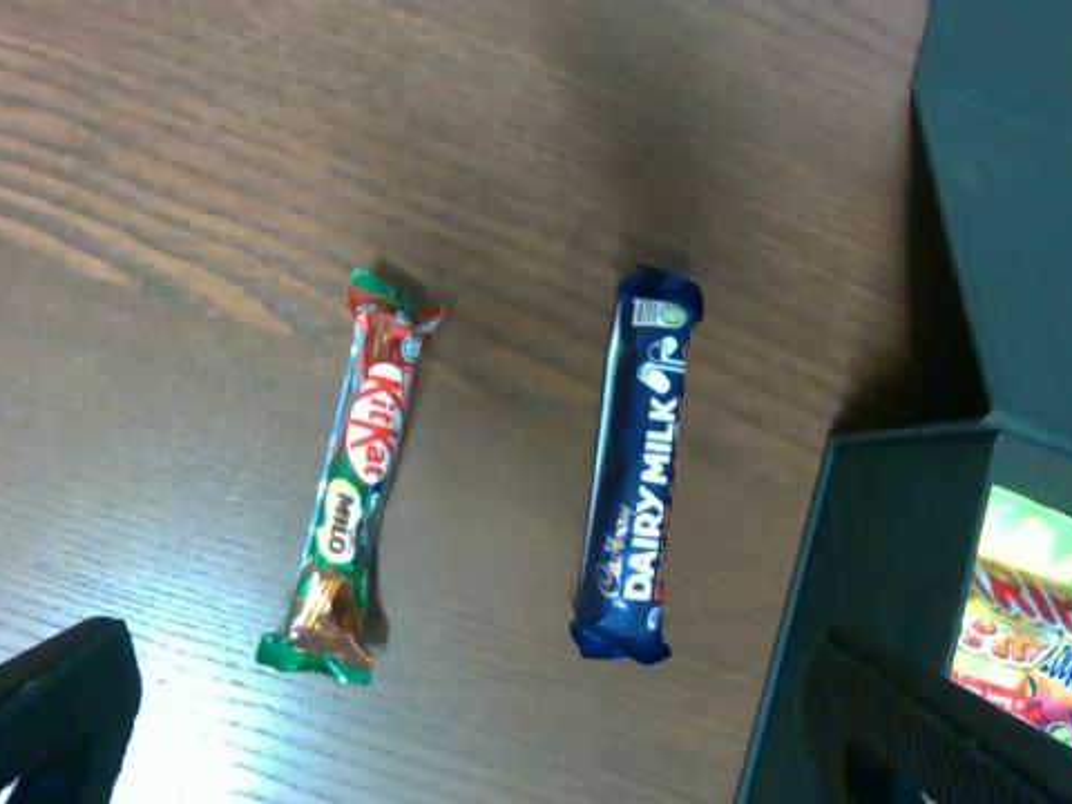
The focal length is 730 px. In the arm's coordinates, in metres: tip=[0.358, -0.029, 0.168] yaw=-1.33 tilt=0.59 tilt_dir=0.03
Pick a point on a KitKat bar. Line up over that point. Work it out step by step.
KitKat bar: at (358, 483)
Where the gripper would land: (393, 551)
Offset right in the picture ~ -0.014 m
Offset up in the picture ~ 0.024 m
Picture right, in the arm's axes = (cos(yaw), sin(yaw)) = (cos(-1.33), sin(-1.33)) = (0.238, -0.971)
Picture up, in the arm's axes = (-sin(yaw), cos(yaw)) = (0.971, 0.238)
Move = offset right * picture right + offset up * picture up = -0.014 * (0.238, -0.971) + 0.024 * (0.971, 0.238) = (0.020, 0.019) m
Goal = tip + move = (0.358, -0.029) + (0.020, 0.019) = (0.378, -0.010) m
Length of the move = sqrt(0.020**2 + 0.019**2) = 0.028 m
Already lined up (within 0.02 m)? 0.028 >= 0.02, so no
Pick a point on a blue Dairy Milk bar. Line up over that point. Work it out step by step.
Blue Dairy Milk bar: at (642, 467)
Where the gripper would land: (393, 551)
Offset right in the picture ~ 0.087 m
Offset up in the picture ~ 0.031 m
Picture right, in the arm's axes = (cos(yaw), sin(yaw)) = (cos(-1.33), sin(-1.33)) = (0.238, -0.971)
Picture up, in the arm's axes = (-sin(yaw), cos(yaw)) = (0.971, 0.238)
Move = offset right * picture right + offset up * picture up = 0.087 * (0.238, -0.971) + 0.031 * (0.971, 0.238) = (0.051, -0.077) m
Goal = tip + move = (0.358, -0.029) + (0.051, -0.077) = (0.409, -0.106) m
Length of the move = sqrt(0.051**2 + (-0.077)**2) = 0.092 m
Already lined up (within 0.02 m)? 0.092 >= 0.02, so no
